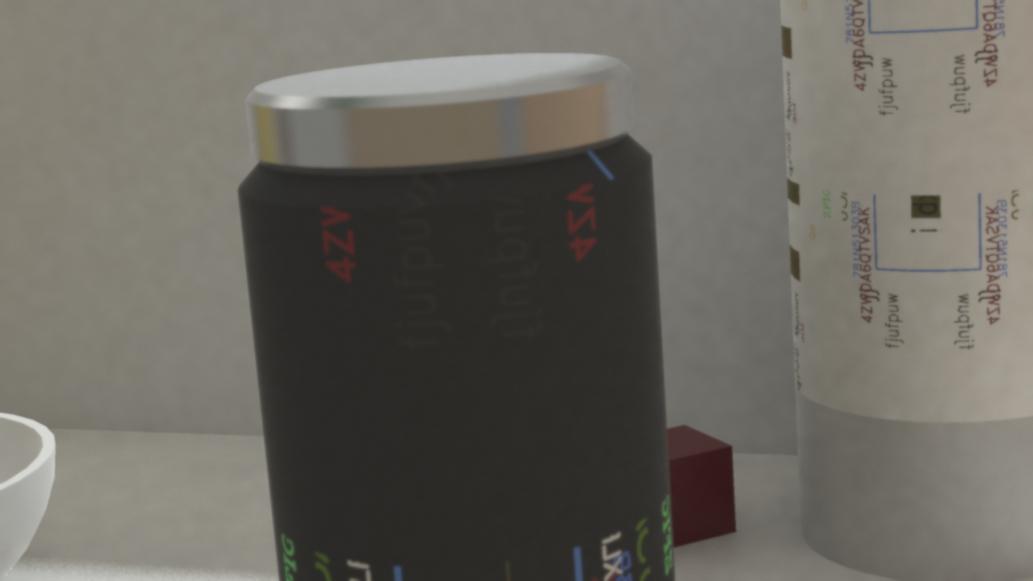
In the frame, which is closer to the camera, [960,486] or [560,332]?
[560,332]

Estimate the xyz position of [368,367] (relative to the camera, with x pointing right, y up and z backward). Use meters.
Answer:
(-0.028, -0.015, -0.333)

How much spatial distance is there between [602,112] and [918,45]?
9.2cm

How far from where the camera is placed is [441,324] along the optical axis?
1.077 feet

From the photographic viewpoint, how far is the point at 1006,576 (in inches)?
16.41

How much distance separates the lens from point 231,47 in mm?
550

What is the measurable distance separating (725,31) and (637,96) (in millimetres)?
32

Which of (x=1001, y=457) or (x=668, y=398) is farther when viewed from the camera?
(x=668, y=398)

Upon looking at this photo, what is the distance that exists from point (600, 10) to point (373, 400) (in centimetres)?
20.8

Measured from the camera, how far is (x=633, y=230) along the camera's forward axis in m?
0.346

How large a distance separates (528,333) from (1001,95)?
132mm

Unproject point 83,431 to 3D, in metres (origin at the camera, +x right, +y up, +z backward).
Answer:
(-0.147, -0.048, -0.599)

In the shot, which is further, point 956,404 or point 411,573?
point 956,404

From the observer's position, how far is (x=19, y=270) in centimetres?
59.4

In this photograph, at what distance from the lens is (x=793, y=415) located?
1.697ft

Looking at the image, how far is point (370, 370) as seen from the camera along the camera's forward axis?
13.12 inches

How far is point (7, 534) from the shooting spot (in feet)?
1.370
